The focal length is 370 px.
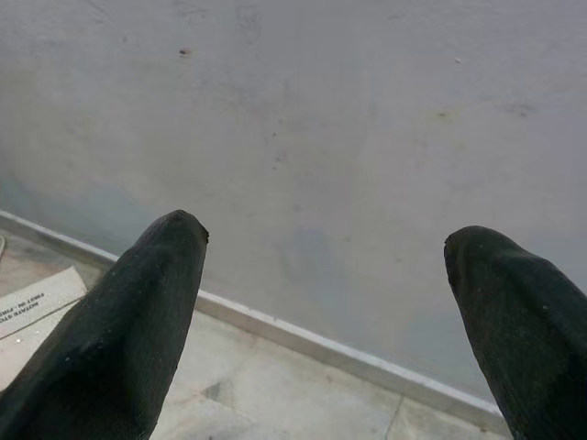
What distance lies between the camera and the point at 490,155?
1.402 ft

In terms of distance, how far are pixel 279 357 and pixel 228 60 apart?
0.667 meters

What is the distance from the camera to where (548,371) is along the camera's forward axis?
0.205 ft

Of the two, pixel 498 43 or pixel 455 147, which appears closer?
pixel 498 43

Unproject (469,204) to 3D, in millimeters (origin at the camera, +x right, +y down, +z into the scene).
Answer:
(227, -13, 478)

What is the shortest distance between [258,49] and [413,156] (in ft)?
0.759

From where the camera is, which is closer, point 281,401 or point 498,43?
point 498,43

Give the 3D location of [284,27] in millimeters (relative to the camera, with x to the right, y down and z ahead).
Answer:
(-11, -212, 417)

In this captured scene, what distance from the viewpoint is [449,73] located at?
0.390 m

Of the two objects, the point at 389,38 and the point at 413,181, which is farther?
the point at 413,181

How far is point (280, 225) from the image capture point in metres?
0.636

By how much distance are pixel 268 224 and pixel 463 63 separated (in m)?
0.384

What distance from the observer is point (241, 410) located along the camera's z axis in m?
0.793

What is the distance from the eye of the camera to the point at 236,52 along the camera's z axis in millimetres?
461

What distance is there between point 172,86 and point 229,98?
0.306 feet

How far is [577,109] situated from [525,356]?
0.410m

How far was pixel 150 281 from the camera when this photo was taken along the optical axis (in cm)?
6.8

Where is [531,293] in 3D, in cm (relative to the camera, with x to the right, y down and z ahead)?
(4.4, 1.4, 6.8)

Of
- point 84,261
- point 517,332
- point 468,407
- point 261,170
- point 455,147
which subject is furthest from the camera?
point 84,261

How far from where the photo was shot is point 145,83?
0.551m

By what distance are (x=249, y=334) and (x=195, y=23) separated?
0.692 meters

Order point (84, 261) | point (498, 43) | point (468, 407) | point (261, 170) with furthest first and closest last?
point (84, 261) → point (468, 407) → point (261, 170) → point (498, 43)

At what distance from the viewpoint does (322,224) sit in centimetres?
59.6
